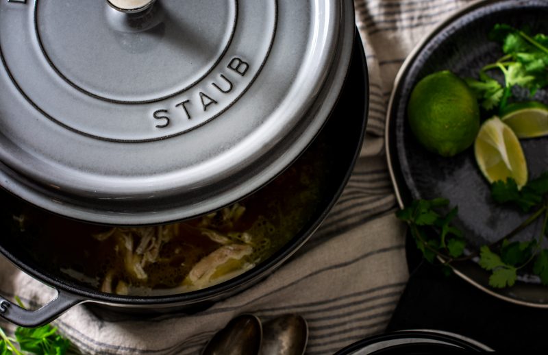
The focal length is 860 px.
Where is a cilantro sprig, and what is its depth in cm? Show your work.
Position in the image: (438, 221)
Endpoints: (412, 202), (457, 258)
Apparent span = sqrt((457 - 412)^2 + (258 - 202)^2) = 72 px
Physical span: about 5.0 cm
Depth = focal length * physical span / apparent span = 860 * 5.0 / 72 = 59.7 cm
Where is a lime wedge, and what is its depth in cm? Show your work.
Position in the image: (500, 153)
Endpoints: (484, 122), (519, 188)
Apparent span = sqrt((519 - 484)^2 + (188 - 122)^2) = 75 px
Physical span: about 5.4 cm
Depth = focal length * physical span / apparent span = 860 * 5.4 / 75 = 61.9 cm
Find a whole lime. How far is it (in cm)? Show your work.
Position in the image: (444, 114)
Endpoints: (433, 73), (453, 155)
Apparent span = sqrt((453 - 433)^2 + (155 - 73)^2) = 84 px
Physical span: about 5.7 cm
Depth = focal length * physical span / apparent span = 860 * 5.7 / 84 = 58.4 cm
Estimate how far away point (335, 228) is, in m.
0.616
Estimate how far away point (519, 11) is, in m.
0.632
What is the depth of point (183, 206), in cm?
44.3
